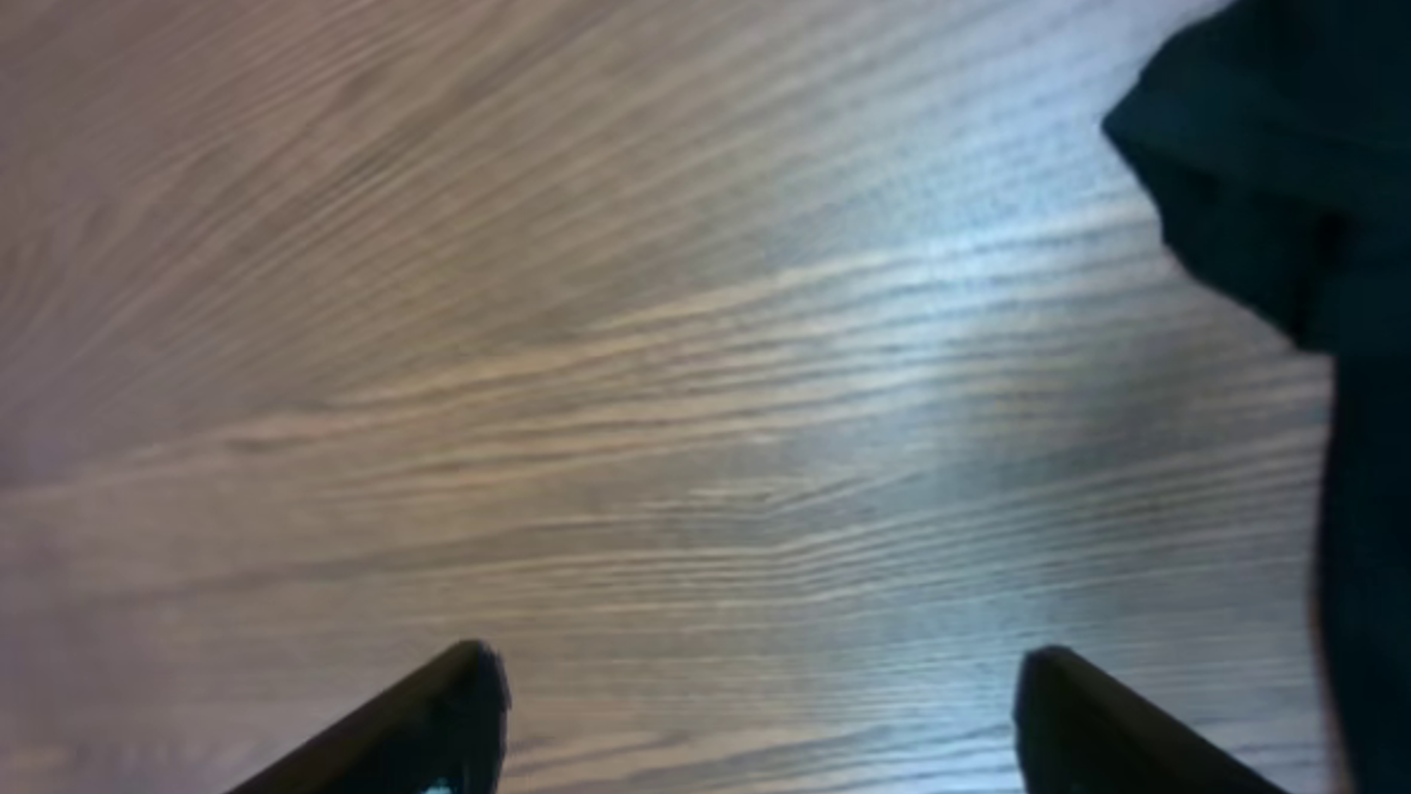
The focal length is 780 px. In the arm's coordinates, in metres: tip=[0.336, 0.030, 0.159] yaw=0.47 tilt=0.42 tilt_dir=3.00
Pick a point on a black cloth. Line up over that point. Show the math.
Black cloth: pixel (1321, 120)
Spot straight below the gripper: (938, 415)
Gap right in the picture ~ 0.089 m
Gap up in the picture ~ 0.083 m
Picture right, in the arm's axes = (cos(yaw), sin(yaw)) = (cos(0.47), sin(0.47)) = (0.892, 0.453)
Picture up, in the arm's axes = (-sin(yaw), cos(yaw)) = (-0.453, 0.892)
Move = gap right * picture right + gap up * picture up = 0.089 * (0.892, 0.453) + 0.083 * (-0.453, 0.892) = (0.042, 0.114) m
Target = tip + move = (0.336, 0.030) + (0.042, 0.114) = (0.378, 0.144) m
Length of the move = sqrt(0.042**2 + 0.114**2) = 0.121 m
Lined up already (within 0.02 m)? 0.121 >= 0.02, so no
